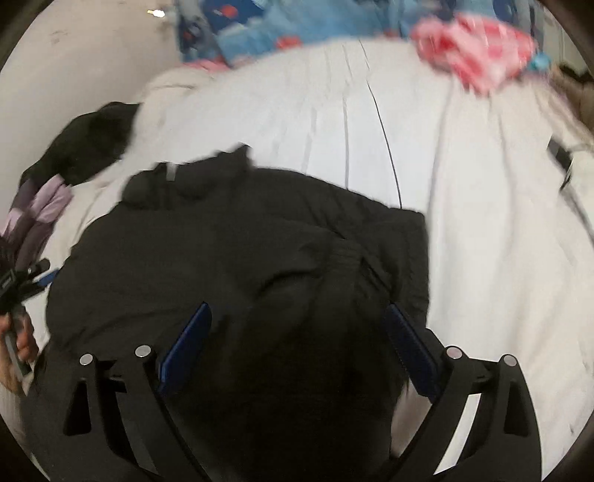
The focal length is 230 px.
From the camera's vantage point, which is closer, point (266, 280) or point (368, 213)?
point (266, 280)

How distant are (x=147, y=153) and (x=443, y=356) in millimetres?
829

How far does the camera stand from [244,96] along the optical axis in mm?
535

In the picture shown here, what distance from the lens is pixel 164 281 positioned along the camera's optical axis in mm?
184

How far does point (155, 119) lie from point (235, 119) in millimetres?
430

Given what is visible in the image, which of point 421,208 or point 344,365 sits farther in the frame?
point 421,208

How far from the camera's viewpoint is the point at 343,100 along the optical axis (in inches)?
15.18

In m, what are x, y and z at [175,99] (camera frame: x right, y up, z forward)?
(-0.465, 0.539, 0.658)

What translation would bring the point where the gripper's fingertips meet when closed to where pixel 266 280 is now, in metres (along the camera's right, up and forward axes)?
(-0.024, 0.006, 0.043)

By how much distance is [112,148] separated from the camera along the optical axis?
549 mm

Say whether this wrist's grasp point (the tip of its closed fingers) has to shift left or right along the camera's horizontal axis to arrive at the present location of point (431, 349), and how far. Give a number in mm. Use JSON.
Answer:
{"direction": "right", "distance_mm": 51}

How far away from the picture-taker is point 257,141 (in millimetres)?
392

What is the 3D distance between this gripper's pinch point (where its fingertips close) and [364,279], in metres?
0.066

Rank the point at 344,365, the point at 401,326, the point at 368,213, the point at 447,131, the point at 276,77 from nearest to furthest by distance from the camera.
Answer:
the point at 401,326 < the point at 344,365 < the point at 368,213 < the point at 447,131 < the point at 276,77

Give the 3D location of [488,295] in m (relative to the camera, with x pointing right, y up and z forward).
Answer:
(0.160, -0.046, 0.137)

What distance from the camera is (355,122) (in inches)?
13.02

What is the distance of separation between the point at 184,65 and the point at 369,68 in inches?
34.61

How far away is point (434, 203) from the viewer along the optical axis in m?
0.203

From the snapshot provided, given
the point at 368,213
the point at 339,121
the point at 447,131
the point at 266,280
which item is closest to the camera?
the point at 266,280

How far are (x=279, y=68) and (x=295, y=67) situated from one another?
0.065 m

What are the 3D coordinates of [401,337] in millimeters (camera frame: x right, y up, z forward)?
(48, -45, 90)

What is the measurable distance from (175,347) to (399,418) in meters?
0.158

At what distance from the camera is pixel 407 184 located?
23.4 centimetres

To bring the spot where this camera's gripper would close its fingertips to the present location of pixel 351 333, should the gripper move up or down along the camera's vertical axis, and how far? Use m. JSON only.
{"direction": "down", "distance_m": 0.027}

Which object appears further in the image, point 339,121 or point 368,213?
point 339,121

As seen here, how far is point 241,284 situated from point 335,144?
9.64 inches

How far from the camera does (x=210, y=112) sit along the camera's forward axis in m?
0.554
